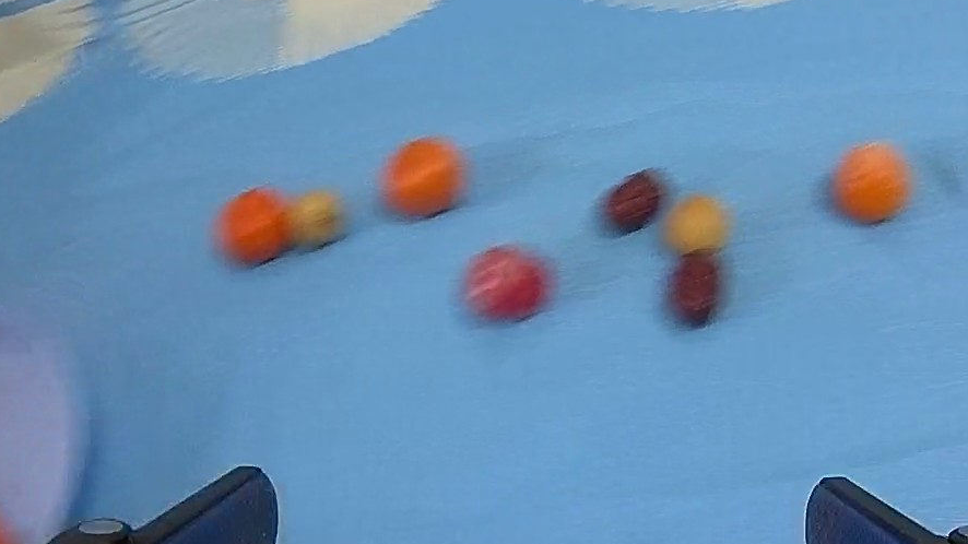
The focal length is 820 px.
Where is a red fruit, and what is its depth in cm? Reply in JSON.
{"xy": [509, 282], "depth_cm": 32.8}
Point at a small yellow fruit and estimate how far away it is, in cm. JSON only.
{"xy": [698, 223], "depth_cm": 34.1}
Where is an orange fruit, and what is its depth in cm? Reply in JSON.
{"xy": [874, 184], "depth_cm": 34.7}
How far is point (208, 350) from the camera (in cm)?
34.0
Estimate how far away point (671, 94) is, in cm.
44.1
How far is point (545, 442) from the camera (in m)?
0.292
